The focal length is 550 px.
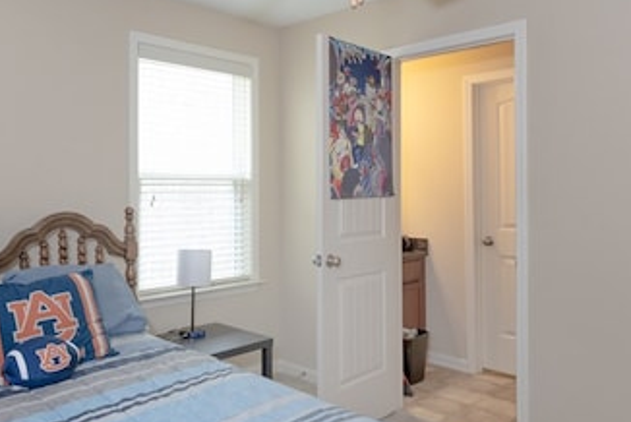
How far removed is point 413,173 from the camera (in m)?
4.62

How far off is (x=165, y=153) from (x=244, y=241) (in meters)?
0.90

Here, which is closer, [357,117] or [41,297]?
[41,297]

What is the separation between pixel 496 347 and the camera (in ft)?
14.4

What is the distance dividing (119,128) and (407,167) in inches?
97.4

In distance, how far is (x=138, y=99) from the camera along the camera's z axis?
3.15 meters

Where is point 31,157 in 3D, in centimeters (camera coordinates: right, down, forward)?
(-147, -28, 268)

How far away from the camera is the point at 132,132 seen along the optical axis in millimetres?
3108

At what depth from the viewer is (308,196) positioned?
3.93 m

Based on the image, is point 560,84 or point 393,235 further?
point 393,235

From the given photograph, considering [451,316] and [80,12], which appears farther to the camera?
[451,316]

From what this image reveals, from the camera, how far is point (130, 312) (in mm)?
2568

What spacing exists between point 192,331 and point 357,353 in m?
0.94

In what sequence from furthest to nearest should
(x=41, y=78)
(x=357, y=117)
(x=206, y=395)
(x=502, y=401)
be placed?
(x=502, y=401)
(x=357, y=117)
(x=41, y=78)
(x=206, y=395)

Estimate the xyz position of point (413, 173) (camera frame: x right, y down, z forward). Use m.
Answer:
(0.77, -0.32, 4.62)

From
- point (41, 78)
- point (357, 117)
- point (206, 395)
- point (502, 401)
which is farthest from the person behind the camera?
point (502, 401)

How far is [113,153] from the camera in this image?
3026mm

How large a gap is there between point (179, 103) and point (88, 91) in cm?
64

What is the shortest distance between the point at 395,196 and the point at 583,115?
111cm

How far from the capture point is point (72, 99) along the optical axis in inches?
112

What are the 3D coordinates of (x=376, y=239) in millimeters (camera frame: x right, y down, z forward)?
(341, 158, 3377)

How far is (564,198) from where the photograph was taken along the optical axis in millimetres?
2885

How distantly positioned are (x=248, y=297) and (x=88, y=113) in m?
1.69
